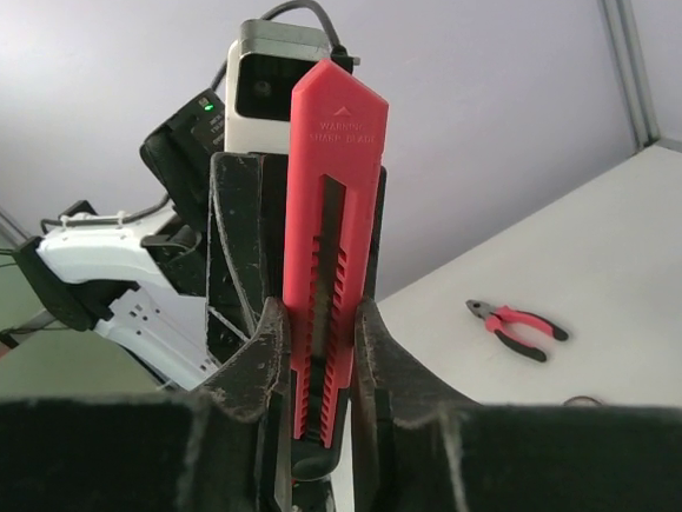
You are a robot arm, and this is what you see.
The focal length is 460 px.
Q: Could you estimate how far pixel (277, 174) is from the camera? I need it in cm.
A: 22.3 centimeters or so.
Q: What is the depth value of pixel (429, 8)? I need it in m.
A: Close to 0.697 meters.
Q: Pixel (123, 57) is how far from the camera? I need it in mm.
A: Roughly 654 millimeters.
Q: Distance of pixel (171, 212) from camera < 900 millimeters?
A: yes
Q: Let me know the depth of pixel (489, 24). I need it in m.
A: The camera is 0.721 meters from pixel (489, 24).
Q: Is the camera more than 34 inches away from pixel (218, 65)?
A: no
